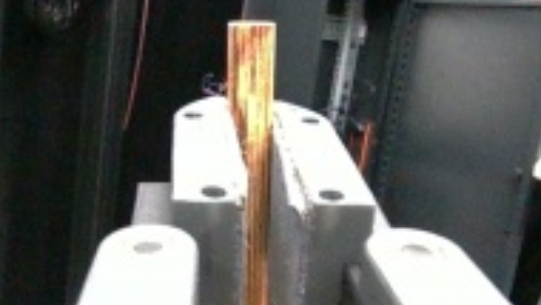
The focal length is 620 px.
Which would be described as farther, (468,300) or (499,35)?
(499,35)

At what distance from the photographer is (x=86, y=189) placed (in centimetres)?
148.8

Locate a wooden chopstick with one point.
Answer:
(249, 220)

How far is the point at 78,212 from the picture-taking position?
4.962ft

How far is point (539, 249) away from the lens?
1.93 m

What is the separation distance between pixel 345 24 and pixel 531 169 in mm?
756

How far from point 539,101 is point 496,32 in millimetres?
235

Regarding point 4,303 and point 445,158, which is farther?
point 445,158

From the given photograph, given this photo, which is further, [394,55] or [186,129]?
[394,55]

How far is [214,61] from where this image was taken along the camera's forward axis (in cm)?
140.1

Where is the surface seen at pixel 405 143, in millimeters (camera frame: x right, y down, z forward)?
(407, -28, 1967)

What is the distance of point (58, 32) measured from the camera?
136.1 cm

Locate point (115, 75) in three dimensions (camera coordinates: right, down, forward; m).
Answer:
(-0.370, -0.183, 1.434)

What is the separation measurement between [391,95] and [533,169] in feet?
2.09

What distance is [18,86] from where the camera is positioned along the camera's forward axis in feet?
4.26

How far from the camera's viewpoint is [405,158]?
1964 millimetres

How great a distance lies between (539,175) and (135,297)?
1.44 meters

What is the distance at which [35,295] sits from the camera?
148.0 centimetres
